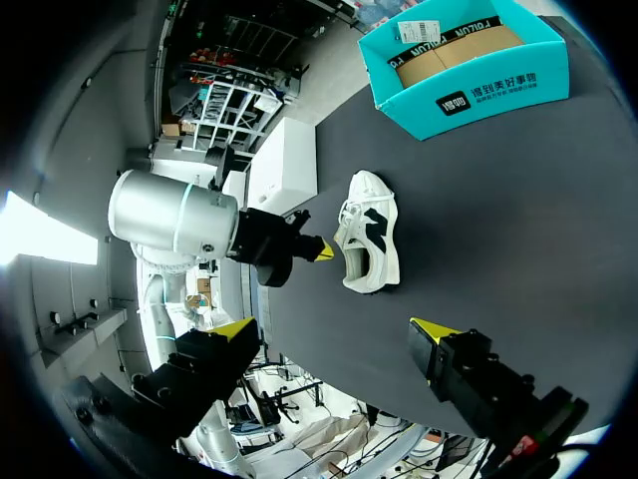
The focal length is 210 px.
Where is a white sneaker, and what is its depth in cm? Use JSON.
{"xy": [369, 212], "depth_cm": 44.2}
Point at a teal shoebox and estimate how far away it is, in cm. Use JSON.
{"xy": [444, 94], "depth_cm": 24.8}
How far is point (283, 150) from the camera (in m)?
0.633
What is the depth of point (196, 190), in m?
0.226
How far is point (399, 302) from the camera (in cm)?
44.6
